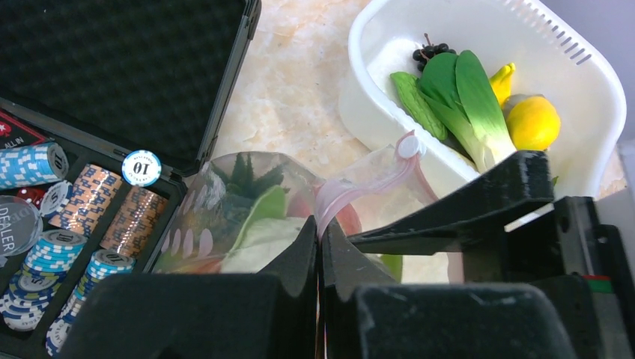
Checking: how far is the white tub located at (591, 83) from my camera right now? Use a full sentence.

In camera coordinates, the white tub located at (591, 83) has a depth of 43.8 cm.

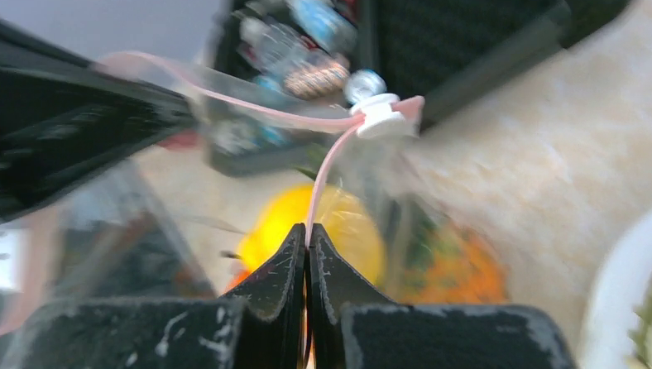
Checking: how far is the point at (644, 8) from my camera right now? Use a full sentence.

In camera coordinates, the point at (644, 8) has a depth of 34.4 cm.

